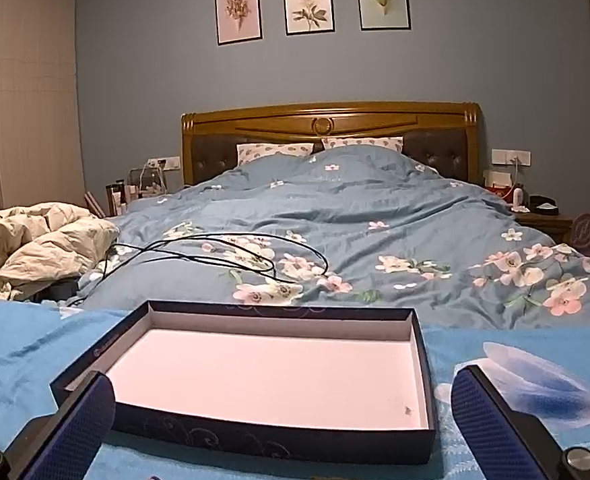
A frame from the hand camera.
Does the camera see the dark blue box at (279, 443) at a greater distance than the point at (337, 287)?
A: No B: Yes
A
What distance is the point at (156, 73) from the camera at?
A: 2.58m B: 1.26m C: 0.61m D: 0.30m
A
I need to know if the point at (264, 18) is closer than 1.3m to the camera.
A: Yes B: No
B
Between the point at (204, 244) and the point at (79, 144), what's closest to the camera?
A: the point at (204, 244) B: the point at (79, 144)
A
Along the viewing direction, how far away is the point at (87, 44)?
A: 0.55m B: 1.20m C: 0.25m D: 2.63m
D
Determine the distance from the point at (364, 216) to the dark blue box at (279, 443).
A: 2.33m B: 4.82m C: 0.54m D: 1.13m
D
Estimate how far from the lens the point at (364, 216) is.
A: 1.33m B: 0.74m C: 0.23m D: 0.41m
A
